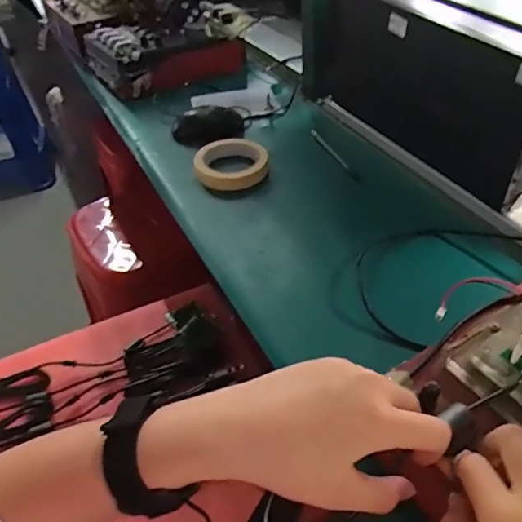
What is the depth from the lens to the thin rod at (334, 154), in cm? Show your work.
Edges: (310, 130), (358, 180)
Physical size parallel to the image plane ~ 10.2 cm
Apparent size = sqrt((358 - 310)**2 + (180 - 130)**2) = 69 px
Focal length ~ 490 px
Distance = focal length * physical size / apparent size = 490 * 10.2 / 69 = 72.4 cm
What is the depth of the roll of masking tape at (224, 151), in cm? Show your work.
Edges: (193, 165), (268, 165)
Physical size parallel to the image plane ~ 10.8 cm
Apparent size = 268 - 193 = 75 px
Distance = focal length * physical size / apparent size = 490 * 10.8 / 75 = 70.6 cm
